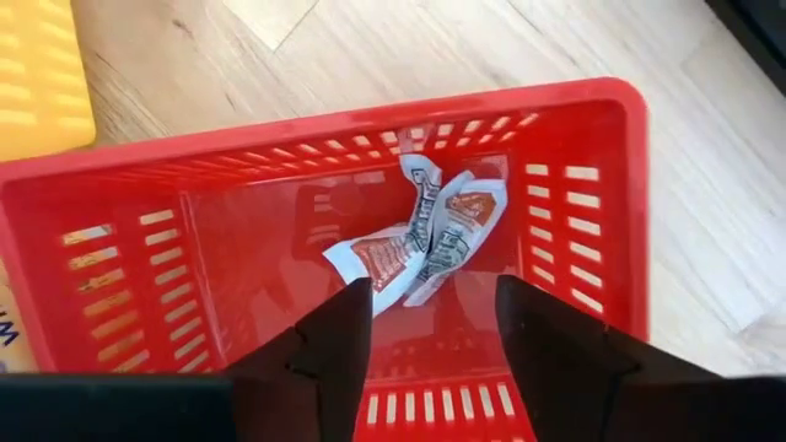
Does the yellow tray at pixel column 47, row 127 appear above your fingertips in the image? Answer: yes
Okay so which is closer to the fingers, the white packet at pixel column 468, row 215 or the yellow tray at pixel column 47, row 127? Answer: the white packet
